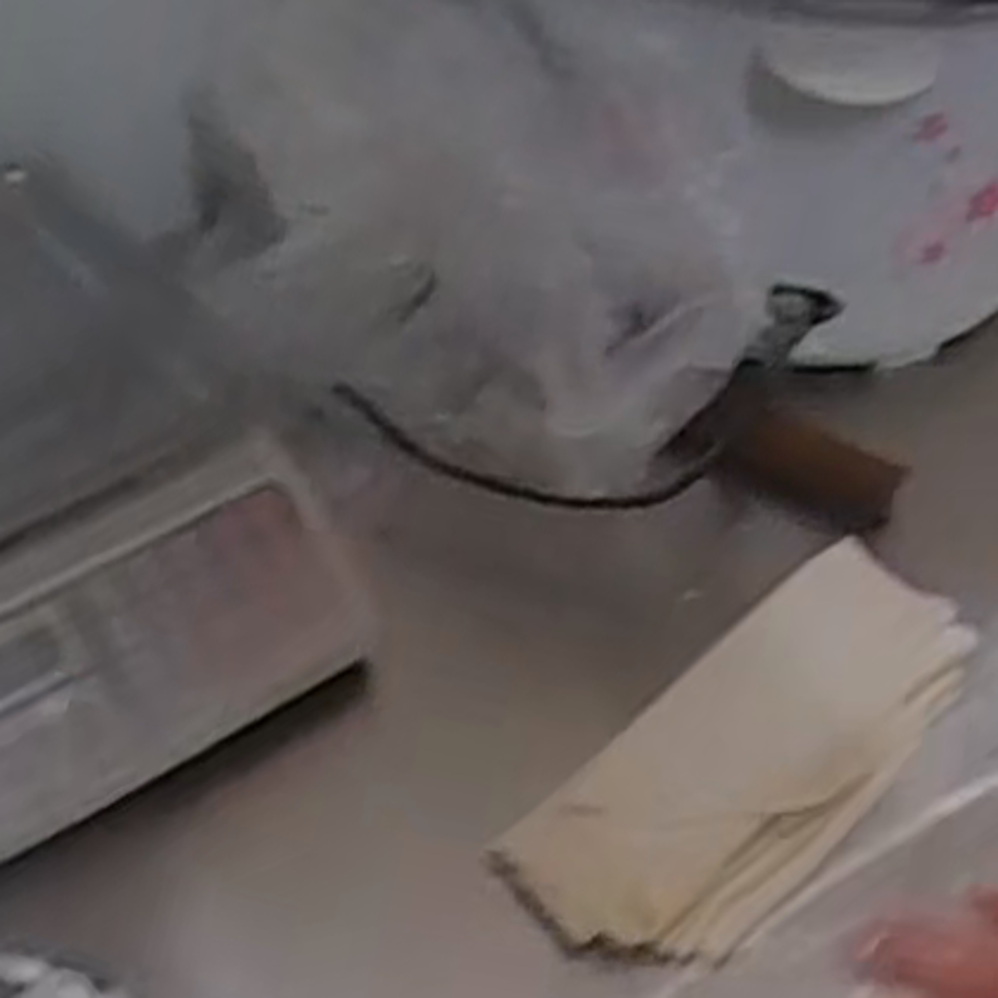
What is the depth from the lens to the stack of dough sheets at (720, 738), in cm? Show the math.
Opposite edges: (563, 946), (947, 599)
Actual size across the view ≈ 21.8 cm
Size in the image = √((947 − 563)² + (946 − 599)²) = 518 px
Focal length ≈ 1700 px
Distance from the camera = focal length × actual size / size in the image = 1700 × 21.8 / 518 = 71.5 cm
